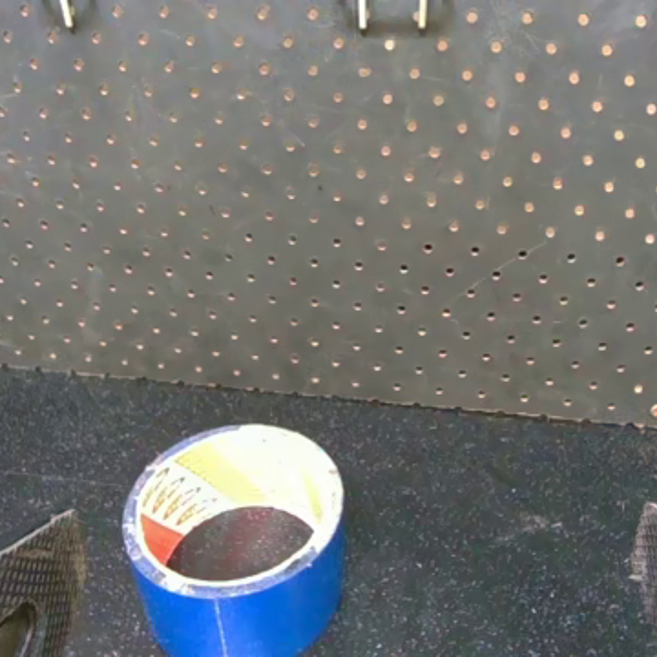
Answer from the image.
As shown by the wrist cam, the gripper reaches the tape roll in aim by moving down.
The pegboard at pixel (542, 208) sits 25.4 centimeters from the gripper's fingertips.
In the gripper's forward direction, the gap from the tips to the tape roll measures 13.1 centimeters.
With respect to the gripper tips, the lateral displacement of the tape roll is 6.2 centimeters to the left.
